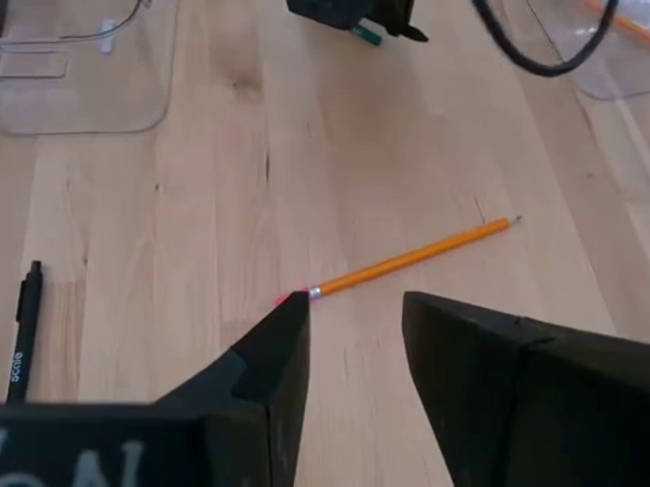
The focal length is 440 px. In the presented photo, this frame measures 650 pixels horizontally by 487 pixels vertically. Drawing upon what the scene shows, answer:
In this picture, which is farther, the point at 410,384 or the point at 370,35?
the point at 370,35

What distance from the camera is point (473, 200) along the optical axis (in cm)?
35.8

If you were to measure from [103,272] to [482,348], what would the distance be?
306 mm

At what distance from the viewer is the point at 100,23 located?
0.411 m

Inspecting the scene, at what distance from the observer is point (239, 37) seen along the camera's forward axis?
1.347 feet

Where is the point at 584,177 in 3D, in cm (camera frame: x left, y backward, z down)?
(-22.0, -37.4, -5.6)

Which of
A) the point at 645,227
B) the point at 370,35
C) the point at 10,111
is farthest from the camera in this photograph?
the point at 370,35

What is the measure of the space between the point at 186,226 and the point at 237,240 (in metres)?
0.041

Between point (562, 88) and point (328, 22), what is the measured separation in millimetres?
252

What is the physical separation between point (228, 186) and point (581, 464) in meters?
0.324

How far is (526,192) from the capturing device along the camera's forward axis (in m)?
0.364

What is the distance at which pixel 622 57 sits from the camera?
432 millimetres

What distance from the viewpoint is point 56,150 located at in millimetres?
351

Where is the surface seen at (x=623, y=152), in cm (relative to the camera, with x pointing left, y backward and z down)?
(-26.2, -38.6, -8.0)

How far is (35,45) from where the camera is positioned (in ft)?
0.861

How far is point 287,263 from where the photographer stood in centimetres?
32.6

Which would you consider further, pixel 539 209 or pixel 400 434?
pixel 539 209

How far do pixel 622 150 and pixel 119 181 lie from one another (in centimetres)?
42.8

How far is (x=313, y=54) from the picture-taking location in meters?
0.408

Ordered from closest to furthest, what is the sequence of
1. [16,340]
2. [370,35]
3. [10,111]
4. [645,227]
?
[16,340] → [10,111] → [645,227] → [370,35]

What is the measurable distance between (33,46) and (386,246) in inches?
10.60

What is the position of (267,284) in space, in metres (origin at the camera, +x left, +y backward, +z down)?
(0.042, -0.318, 0.030)

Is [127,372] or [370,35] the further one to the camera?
[370,35]
